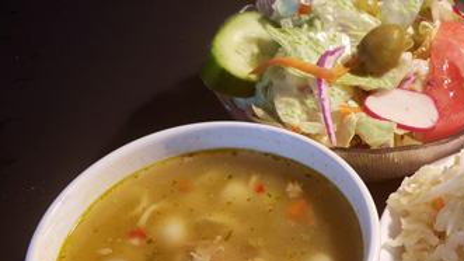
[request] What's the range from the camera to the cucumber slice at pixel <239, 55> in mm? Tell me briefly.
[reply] Estimated at 382 millimeters.
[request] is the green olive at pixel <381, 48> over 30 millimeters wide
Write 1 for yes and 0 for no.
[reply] 0
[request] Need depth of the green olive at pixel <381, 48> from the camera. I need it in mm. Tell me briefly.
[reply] That's 372 millimeters.
